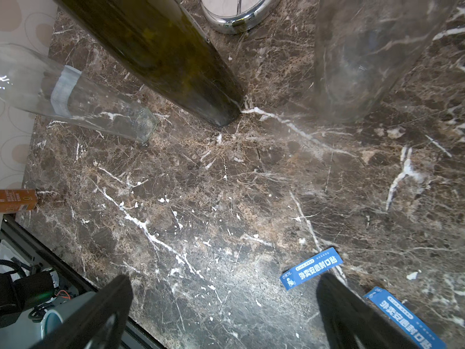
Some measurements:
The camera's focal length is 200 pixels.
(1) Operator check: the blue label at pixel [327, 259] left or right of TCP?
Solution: right
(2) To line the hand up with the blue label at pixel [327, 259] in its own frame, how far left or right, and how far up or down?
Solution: 126 mm to the right, 110 mm down
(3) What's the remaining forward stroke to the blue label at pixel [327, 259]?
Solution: 111 mm
